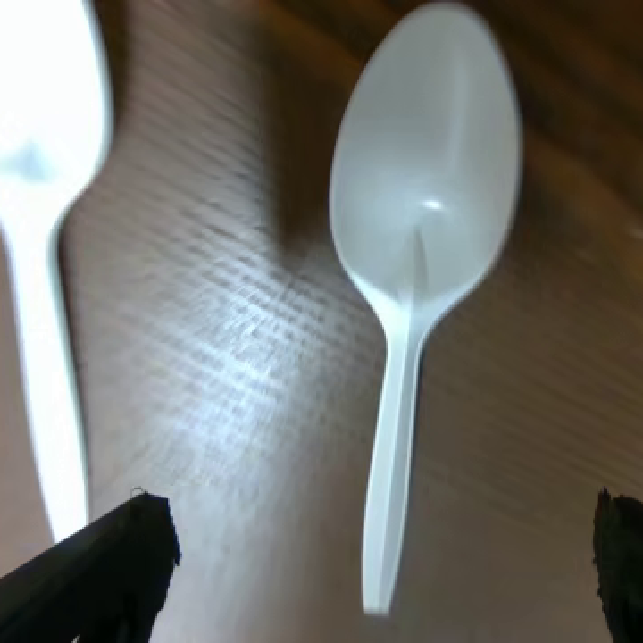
Give the distance from the end effector fingertips to the spoon at <427, 152>. Use m. Digits only. 0.074
